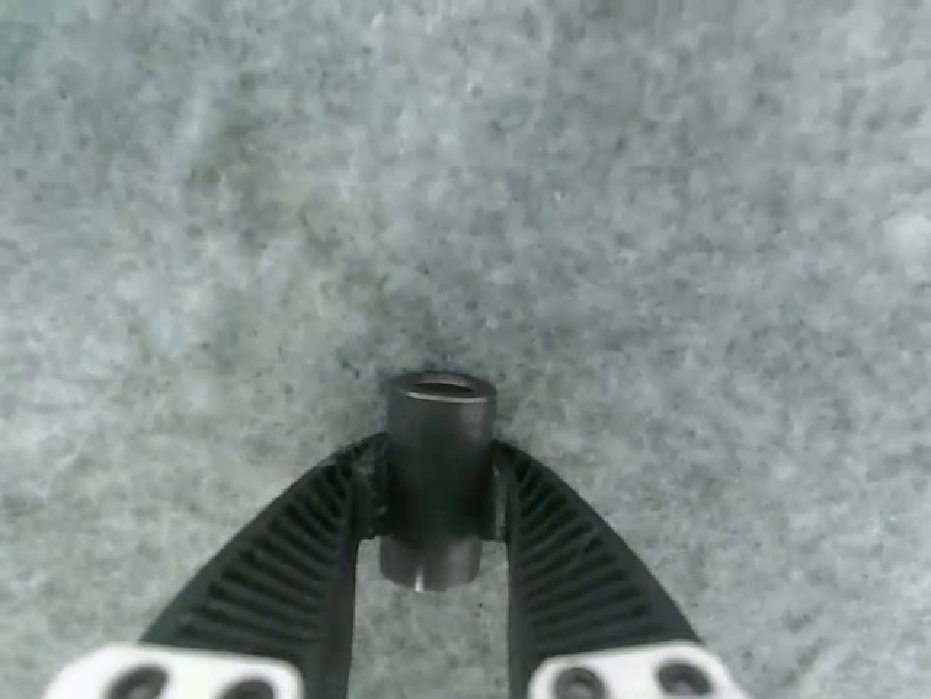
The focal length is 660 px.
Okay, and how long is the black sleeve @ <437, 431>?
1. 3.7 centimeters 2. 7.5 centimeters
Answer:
1
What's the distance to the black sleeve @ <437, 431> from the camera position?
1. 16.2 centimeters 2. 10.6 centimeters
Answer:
2
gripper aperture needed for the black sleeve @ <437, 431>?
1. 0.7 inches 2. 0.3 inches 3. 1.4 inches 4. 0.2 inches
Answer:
1
